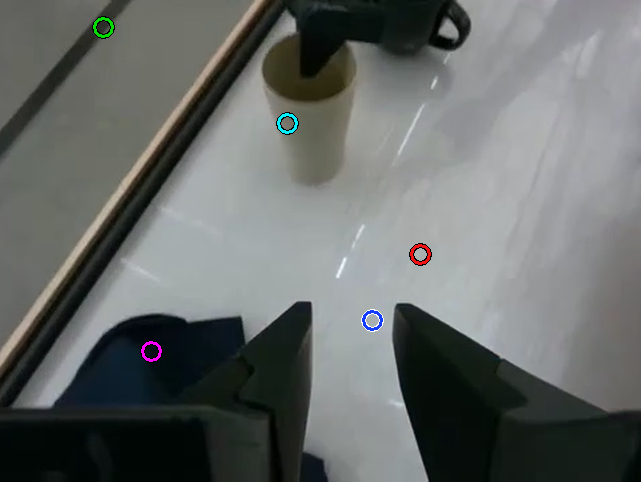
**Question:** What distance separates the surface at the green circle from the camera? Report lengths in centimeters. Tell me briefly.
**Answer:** Close to 176.5 centimeters.

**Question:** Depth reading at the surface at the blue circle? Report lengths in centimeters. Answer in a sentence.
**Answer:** I'd say 40.0 centimeters.

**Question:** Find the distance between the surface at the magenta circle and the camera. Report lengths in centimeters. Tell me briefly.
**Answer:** Around 36.4 centimeters.

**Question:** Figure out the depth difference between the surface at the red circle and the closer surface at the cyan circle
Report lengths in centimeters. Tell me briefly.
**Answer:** By about 6.9 centimeters.

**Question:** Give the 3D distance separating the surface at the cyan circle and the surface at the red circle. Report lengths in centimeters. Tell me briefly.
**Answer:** Looks like 17.8 centimeters.

